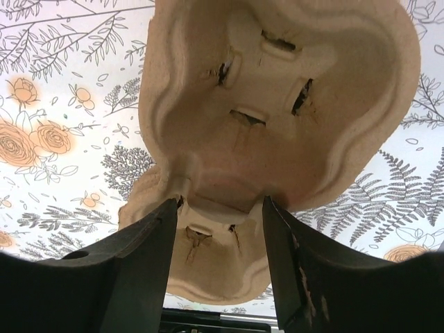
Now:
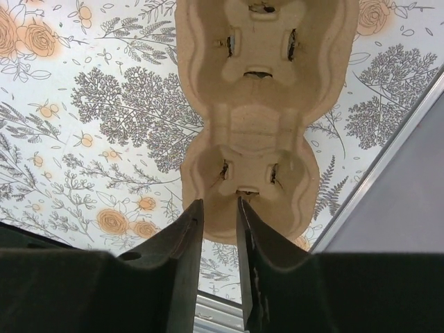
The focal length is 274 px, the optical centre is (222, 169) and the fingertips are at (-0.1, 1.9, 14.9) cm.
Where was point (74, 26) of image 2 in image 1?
[79, 113]
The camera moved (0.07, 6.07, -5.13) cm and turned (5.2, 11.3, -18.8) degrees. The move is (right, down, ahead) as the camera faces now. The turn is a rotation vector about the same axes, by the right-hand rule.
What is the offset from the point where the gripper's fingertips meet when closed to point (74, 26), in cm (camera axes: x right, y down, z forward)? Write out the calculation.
In image 1: (79, 113)
Lens distortion: small
With the camera's turn undone = (79, 113) rotated by (-5.2, -11.3, 18.8) degrees = (33, 76)
Parallax in y = 76 - 26 = 50 px
Pixels from centre = 76 - 169 = -93 px
Depth = (focal length · move down - pixels from centre · move ahead) / parallax = (274 · 6.07 - (-93) · (-5.13)) / 50 = (1663.18 - 477.09) / 50 = 1186.09 / 50 = 23.7 cm
Right of the camera ≈ -13.0 cm
Down from the camera ≈ -12.6 cm
Offset = (right, down, depth) - fingertips = (-13.0, -12.6, 23.7) - (-0.1, 1.9, 14.9) = (-12.9, -14.5, 8.8) cm
Between the fingers? no
